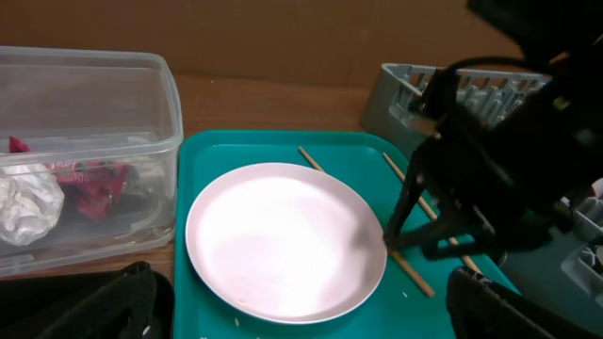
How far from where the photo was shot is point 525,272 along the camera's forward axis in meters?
0.294

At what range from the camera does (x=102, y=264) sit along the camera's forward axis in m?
0.245

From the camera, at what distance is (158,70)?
320 millimetres

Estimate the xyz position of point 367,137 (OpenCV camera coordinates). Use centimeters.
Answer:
(9.9, -4.9, 45.9)

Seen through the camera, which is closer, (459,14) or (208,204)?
(208,204)

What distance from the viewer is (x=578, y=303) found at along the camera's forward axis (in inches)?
10.12

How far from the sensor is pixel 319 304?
0.813ft

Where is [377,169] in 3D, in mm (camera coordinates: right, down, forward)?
(104, -1, 422)

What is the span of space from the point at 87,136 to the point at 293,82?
1.234 ft

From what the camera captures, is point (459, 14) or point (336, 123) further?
point (459, 14)

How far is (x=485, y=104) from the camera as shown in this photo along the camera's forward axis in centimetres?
58.7

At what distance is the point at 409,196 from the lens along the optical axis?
0.222 m

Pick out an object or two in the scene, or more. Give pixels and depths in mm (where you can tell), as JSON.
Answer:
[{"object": "grey dish rack", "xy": [400, 94], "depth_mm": 447}, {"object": "pale plate", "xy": [282, 239], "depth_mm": 293}, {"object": "napkin", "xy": [27, 203], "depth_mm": 228}, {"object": "clear tub", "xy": [141, 104]}]

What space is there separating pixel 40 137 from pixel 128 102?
0.105m

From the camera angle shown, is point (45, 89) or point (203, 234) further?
point (45, 89)

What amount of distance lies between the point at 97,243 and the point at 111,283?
0.217 m

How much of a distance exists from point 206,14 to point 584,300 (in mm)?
593

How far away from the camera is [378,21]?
0.579 metres
